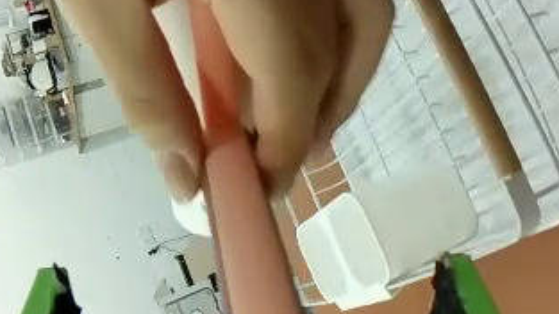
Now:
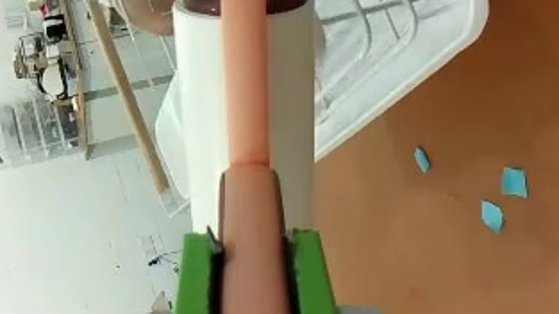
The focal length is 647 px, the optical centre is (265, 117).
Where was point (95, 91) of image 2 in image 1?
[84, 84]
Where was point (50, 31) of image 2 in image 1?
[36, 26]
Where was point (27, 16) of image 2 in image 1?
[12, 14]
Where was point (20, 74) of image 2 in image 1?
[9, 72]
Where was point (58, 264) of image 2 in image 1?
[57, 260]
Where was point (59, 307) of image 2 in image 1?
hidden
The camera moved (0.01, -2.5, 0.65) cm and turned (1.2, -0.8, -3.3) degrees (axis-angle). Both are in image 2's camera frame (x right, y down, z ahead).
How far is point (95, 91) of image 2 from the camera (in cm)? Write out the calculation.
Same point in image 1: (84, 84)
Lens distortion: too large to triangulate
Estimated depth: about 491.0 cm
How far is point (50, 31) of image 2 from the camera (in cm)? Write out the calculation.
Same point in image 1: (36, 26)
Lens distortion: too large to triangulate
Estimated depth: about 461.6 cm
